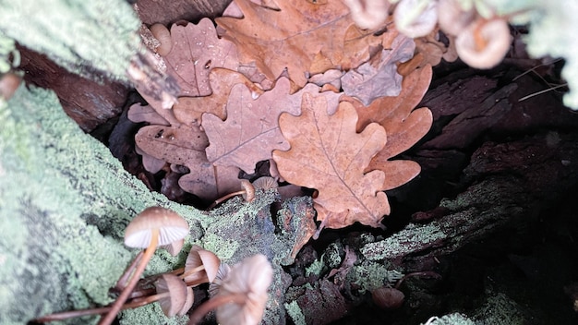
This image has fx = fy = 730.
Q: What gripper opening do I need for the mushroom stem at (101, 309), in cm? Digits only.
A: 0.2
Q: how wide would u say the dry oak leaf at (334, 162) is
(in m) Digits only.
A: 0.051
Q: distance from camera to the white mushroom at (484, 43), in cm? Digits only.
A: 23.1
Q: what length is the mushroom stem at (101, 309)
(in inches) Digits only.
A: 2.0
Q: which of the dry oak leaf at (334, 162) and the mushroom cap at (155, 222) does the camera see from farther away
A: dry oak leaf
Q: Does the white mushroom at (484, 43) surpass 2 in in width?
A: No
